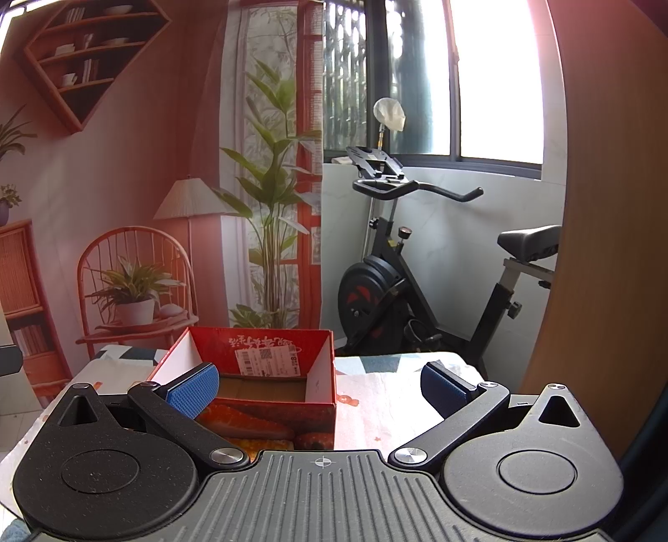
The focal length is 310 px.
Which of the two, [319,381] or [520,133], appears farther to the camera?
[520,133]

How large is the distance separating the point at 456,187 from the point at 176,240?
114.5 cm

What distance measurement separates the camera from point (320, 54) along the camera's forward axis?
96.2cm

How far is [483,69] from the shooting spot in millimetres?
1061

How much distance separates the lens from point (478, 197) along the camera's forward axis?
1139mm

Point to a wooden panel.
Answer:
(606,208)

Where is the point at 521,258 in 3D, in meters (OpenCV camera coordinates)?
(0.560, -0.092, 0.730)

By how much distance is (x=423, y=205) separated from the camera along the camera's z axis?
141.8cm

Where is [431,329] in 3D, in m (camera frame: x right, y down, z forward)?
(0.430, 0.145, 1.139)

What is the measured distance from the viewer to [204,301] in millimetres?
1070

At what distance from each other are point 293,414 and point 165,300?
765mm

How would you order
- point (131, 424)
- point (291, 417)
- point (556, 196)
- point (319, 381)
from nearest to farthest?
point (131, 424)
point (291, 417)
point (319, 381)
point (556, 196)

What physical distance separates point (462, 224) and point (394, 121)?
0.703m

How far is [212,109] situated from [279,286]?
0.697 m

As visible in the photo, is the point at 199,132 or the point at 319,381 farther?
the point at 199,132

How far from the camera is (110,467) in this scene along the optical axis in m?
0.045

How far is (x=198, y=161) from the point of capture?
35.50 inches

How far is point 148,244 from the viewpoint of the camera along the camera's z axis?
0.905 metres
